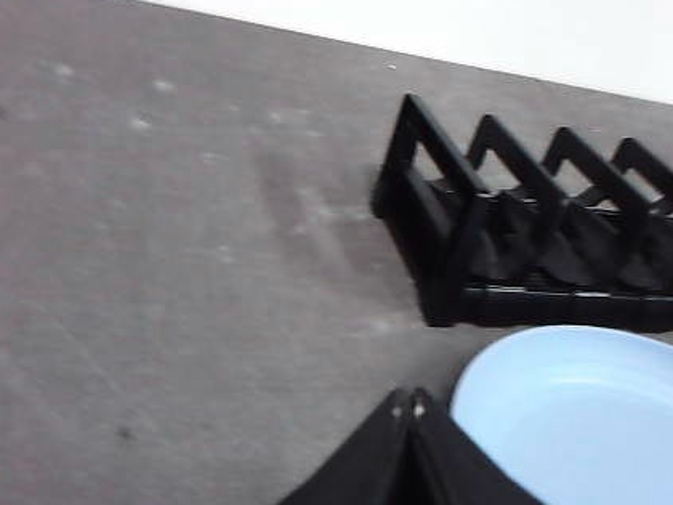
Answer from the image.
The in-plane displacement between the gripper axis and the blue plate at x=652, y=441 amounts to 11 centimetres right and 12 centimetres down.
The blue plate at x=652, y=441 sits 33 centimetres from the camera.
